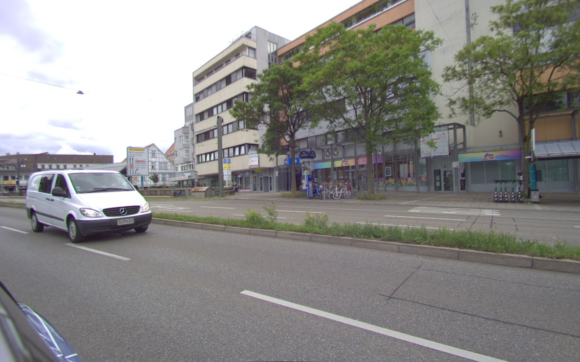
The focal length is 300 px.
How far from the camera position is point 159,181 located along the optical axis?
74079 millimetres

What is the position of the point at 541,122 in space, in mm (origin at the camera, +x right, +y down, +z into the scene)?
(20481, -4436, 24101)

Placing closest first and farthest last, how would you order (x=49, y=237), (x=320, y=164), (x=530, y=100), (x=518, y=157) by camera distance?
(x=49, y=237)
(x=530, y=100)
(x=518, y=157)
(x=320, y=164)

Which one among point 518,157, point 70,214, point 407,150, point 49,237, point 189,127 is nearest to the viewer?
point 70,214

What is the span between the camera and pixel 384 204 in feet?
62.8

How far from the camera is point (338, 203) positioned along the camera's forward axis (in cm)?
2072

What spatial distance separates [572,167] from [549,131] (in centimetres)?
314

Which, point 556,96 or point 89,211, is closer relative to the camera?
point 89,211

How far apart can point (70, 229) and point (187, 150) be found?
59.1 meters

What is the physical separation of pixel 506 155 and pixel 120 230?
87.4ft

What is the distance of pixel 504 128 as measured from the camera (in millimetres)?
27382

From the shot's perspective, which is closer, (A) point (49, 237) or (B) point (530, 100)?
(A) point (49, 237)

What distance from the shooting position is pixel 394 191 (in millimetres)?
31880

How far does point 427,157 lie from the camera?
86.6 ft

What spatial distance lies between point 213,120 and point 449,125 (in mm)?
38026

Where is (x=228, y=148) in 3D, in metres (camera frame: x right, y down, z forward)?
(-9.21, -4.92, 48.71)

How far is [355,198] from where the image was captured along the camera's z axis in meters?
24.1

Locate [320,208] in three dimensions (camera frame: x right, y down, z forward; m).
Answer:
(2.19, 1.74, 19.08)

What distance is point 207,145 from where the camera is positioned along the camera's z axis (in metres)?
53.9

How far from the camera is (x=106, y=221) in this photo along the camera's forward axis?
26.4 ft

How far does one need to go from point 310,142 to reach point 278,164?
5.89 meters

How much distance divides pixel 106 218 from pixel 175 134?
63675 millimetres

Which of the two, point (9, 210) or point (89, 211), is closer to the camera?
point (89, 211)
